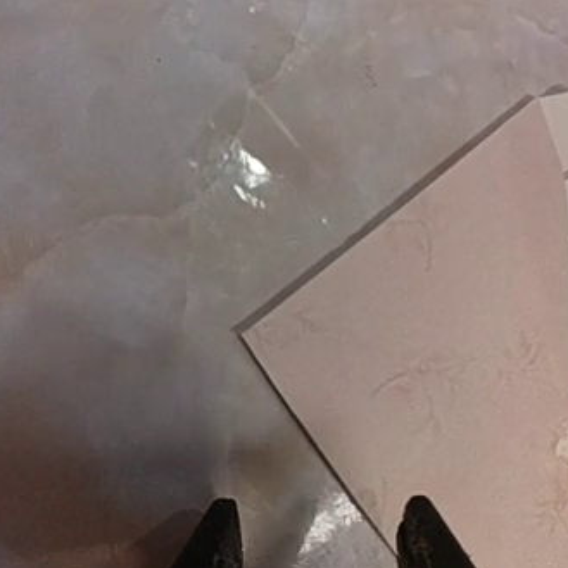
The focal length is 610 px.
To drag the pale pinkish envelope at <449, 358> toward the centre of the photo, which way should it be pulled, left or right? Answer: left
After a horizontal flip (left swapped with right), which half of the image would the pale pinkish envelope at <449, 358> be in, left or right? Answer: left
